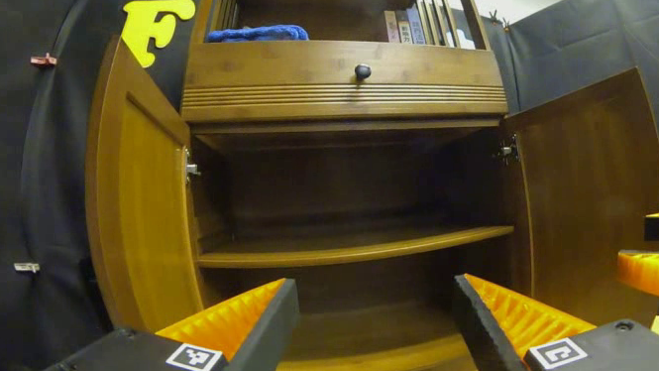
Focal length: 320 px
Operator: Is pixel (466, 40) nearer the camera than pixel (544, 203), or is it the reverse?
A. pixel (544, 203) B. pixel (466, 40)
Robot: A.
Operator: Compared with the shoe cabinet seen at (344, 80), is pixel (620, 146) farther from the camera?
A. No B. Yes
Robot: A.
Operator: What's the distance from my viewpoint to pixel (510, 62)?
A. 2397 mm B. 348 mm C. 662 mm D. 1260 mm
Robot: D.
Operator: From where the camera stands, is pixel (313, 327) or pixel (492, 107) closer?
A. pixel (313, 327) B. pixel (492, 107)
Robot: B.
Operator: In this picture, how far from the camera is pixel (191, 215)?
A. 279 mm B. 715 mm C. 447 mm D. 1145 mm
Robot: C.
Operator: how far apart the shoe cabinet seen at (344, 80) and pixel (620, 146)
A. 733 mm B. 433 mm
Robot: B.
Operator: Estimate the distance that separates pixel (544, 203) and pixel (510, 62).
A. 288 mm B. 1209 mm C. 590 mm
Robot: B.
